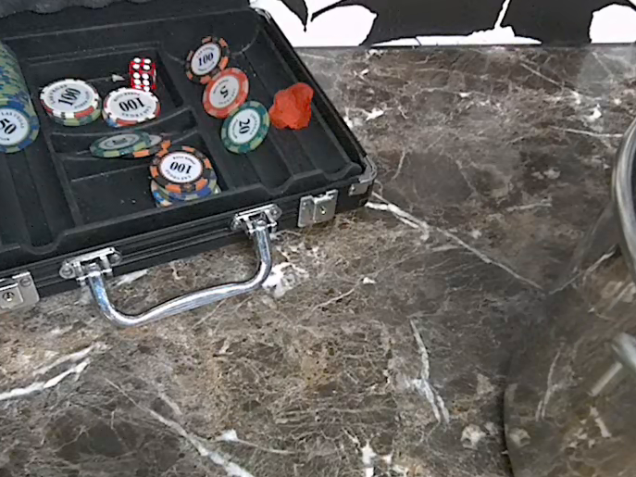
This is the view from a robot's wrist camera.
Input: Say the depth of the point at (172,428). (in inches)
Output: 13.4 inches
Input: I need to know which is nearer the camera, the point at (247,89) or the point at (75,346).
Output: The point at (75,346)
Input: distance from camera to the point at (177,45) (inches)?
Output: 20.9 inches
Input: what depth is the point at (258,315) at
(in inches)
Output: 15.7 inches
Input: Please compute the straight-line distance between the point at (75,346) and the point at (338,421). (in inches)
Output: 6.2 inches
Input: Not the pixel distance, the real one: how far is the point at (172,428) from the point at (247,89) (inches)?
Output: 10.1 inches
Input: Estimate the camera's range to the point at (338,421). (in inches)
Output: 14.0 inches
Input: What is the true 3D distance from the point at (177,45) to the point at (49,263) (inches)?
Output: 9.1 inches
